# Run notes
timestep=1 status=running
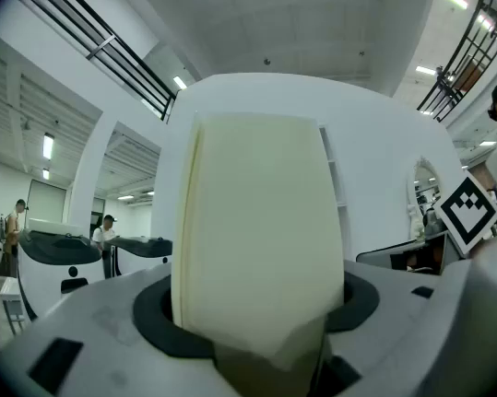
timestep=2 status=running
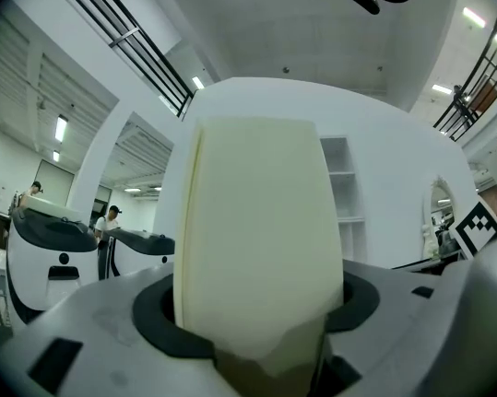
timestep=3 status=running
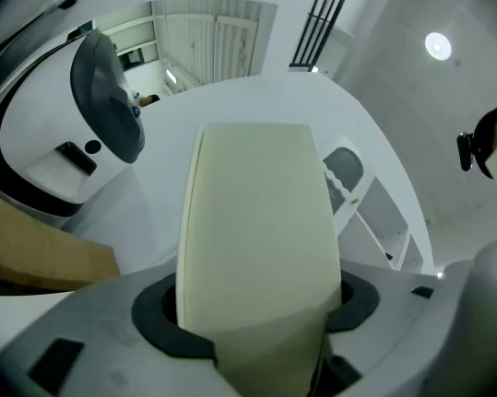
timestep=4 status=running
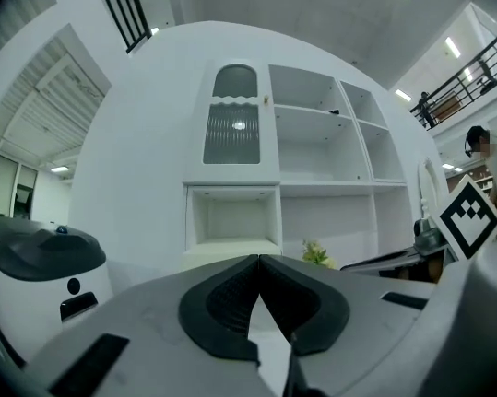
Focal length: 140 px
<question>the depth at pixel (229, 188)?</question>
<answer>0.408 metres</answer>
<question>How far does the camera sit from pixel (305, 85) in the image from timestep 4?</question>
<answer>0.600 metres</answer>
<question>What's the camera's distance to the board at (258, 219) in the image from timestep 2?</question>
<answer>0.079 metres</answer>
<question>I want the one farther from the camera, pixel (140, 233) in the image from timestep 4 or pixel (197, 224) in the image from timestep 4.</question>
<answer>Pixel (140, 233) in the image from timestep 4</answer>
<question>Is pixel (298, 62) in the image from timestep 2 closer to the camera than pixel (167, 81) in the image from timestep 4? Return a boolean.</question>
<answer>False</answer>
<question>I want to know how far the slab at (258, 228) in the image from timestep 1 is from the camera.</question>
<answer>0.078 metres</answer>
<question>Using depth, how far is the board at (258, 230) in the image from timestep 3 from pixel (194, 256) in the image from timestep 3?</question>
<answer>0.038 metres</answer>
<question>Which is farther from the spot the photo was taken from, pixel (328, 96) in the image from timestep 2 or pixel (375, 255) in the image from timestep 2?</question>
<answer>Pixel (328, 96) in the image from timestep 2</answer>
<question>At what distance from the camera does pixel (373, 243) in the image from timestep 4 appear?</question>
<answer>0.637 metres</answer>
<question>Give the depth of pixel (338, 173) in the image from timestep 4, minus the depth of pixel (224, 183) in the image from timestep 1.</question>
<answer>0.545 metres</answer>
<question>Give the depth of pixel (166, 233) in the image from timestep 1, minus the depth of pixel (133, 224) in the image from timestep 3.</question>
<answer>0.936 metres</answer>
